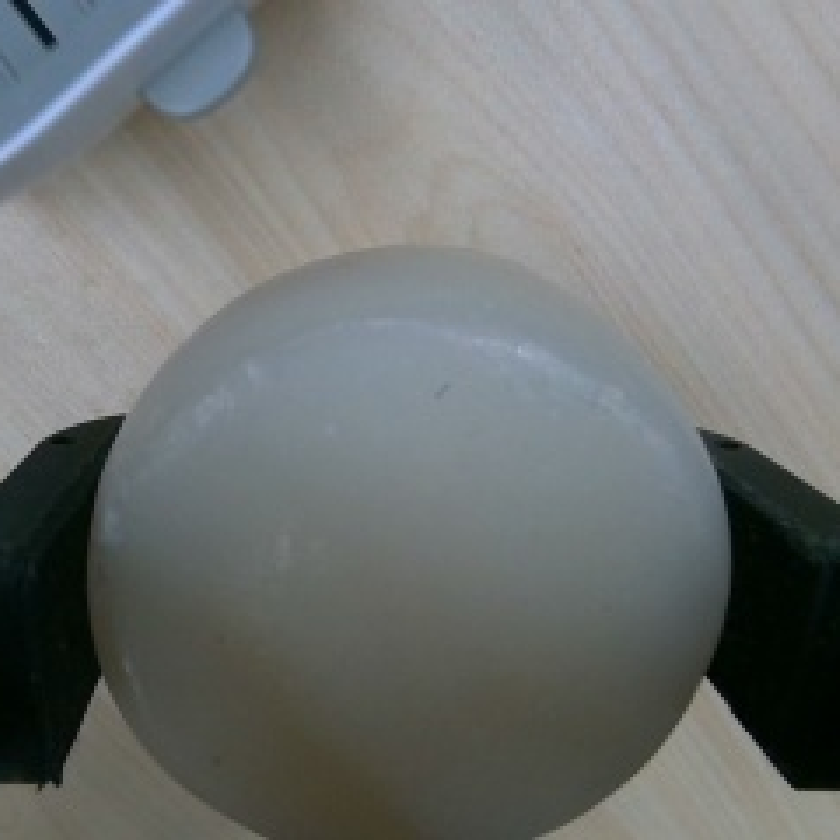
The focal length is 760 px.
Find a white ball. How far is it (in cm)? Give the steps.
Location: (407, 582)
Opposite edges: (92, 544), (726, 544)
Apparent span = 726 − 92 = 634 px
Physical span ≈ 6.2 cm
Depth = focal length × physical span ÷ apparent span = 760 × 6.2 ÷ 634 = 7.4 cm
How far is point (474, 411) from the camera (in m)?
0.067
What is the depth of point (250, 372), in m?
0.068
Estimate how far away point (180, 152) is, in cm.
16.3
